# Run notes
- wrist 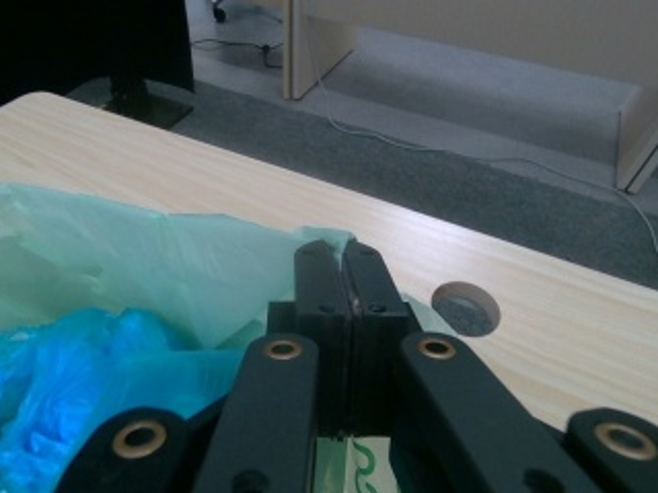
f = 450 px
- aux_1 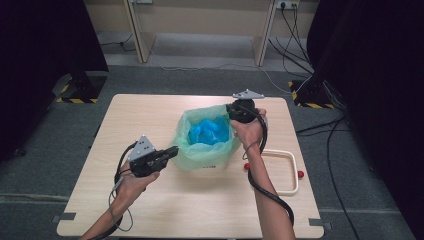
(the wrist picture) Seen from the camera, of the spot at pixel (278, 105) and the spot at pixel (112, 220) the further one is the spot at pixel (278, 105).
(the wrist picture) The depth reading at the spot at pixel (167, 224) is 0.16 m.
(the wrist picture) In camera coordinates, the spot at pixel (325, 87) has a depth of 1.85 m.
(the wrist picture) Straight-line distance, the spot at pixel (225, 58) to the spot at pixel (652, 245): 1.74 m.
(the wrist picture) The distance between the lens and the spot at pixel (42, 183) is 0.40 m.
